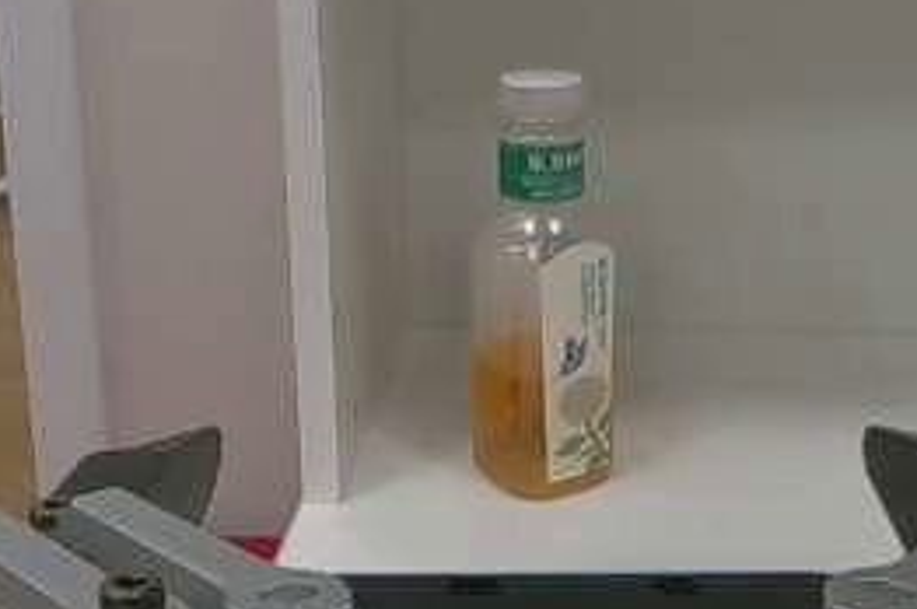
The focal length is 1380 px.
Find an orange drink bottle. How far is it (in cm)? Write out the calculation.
Pixel: (540, 288)
Edges: (544, 71), (544, 498)
Size in pixels = 498 - 71 = 427 px
Real size ≈ 20.5 cm
Distance = focal length · real size / size in pixels = 1380 · 20.5 / 427 = 66.3 cm
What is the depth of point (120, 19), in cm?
87.2
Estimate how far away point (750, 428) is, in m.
0.74
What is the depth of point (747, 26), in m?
0.83
